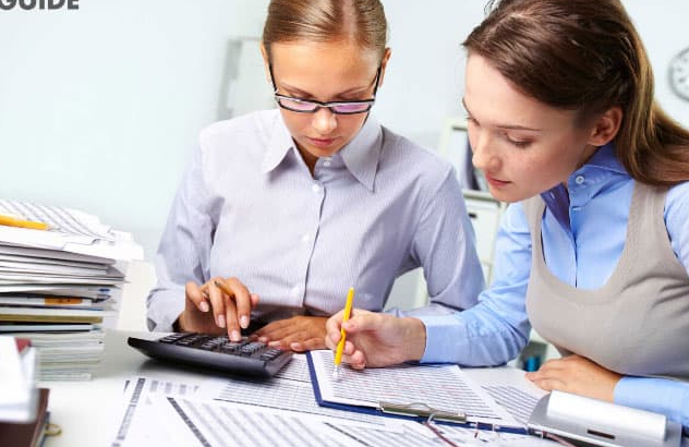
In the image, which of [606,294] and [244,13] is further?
[244,13]

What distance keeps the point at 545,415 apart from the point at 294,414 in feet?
1.10

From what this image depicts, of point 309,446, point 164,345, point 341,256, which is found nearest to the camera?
point 309,446

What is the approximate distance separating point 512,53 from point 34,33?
2690 mm

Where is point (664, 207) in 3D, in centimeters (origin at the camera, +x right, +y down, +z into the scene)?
(46, -2, 106)

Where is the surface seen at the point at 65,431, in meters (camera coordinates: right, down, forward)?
(-0.29, 0.22, 0.78)

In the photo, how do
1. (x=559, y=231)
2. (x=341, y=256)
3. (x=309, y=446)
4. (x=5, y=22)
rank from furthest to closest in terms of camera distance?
(x=5, y=22) → (x=341, y=256) → (x=559, y=231) → (x=309, y=446)

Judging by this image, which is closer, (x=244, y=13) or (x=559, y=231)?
(x=559, y=231)

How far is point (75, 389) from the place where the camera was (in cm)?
91

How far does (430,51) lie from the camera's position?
410 cm

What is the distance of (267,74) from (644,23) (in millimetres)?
3003

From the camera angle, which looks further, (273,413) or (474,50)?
(474,50)

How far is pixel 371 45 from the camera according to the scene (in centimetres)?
137

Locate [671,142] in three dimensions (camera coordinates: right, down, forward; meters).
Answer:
(0.51, -0.13, 1.14)

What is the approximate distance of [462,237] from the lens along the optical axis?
1.56m

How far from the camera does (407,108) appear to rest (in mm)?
4104

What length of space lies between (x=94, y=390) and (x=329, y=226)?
2.23ft

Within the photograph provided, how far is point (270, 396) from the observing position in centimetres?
96

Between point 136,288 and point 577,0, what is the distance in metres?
1.62

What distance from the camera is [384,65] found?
1.46m

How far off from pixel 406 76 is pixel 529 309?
117 inches

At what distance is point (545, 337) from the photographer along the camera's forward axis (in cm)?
125

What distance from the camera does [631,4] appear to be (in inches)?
149
